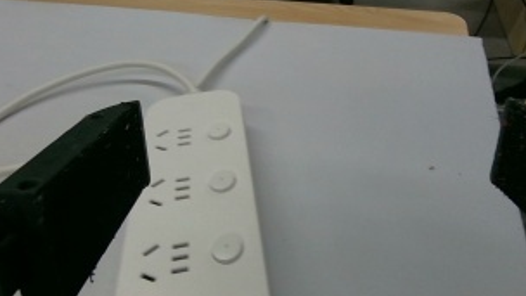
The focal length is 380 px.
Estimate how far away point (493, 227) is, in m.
0.207
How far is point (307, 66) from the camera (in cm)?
34.4
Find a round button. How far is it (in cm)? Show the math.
Location: (229, 243)
Opposite edges: (211, 249), (243, 249)
Span in the image = 243 - 211 = 32 px
Actual span ≈ 1.4 cm
Depth = focal length * actual span / span in the image = 380 * 1.4 / 32 = 16.6 cm
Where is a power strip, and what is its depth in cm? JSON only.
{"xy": [192, 265], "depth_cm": 16.8}
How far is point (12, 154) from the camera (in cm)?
27.4
